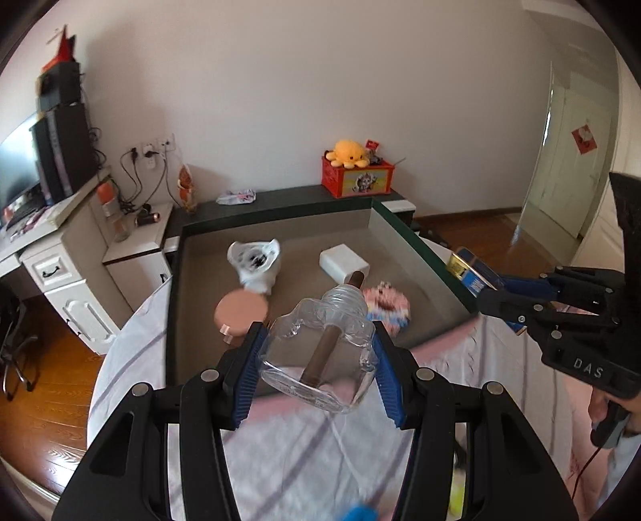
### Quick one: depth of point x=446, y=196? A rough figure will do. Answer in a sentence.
Relative to the camera, point x=446, y=196 sits at a depth of 173 cm.

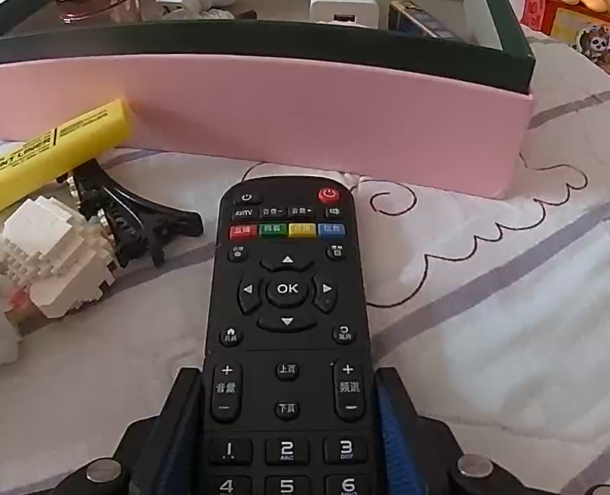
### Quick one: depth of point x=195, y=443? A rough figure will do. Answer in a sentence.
Relative to the camera, point x=195, y=443 sits at a depth of 10 cm.

